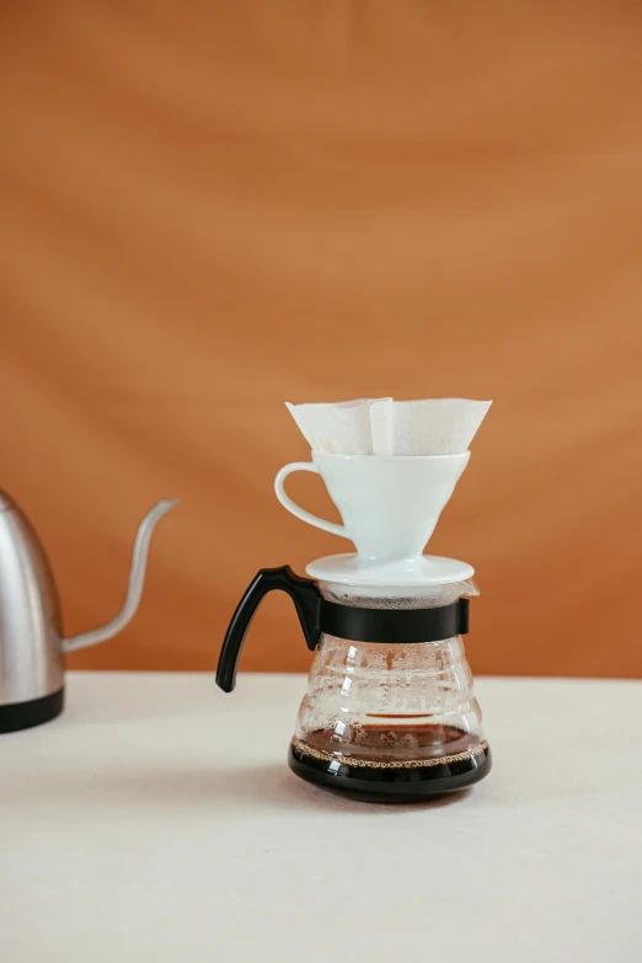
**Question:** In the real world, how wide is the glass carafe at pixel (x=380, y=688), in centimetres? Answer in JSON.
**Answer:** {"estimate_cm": 17.1}

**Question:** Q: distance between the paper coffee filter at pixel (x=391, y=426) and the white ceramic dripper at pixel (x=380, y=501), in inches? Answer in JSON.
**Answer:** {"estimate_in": 1.8}

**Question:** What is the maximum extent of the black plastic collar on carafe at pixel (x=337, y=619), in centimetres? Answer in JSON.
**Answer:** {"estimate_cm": 14.5}

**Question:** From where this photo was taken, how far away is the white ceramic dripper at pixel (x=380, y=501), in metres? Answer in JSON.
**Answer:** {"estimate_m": 0.916}

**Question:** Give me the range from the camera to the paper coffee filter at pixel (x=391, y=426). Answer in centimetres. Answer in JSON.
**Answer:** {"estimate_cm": 91.6}

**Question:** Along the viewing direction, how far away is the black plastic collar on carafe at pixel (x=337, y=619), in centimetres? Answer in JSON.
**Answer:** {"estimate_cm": 93.4}

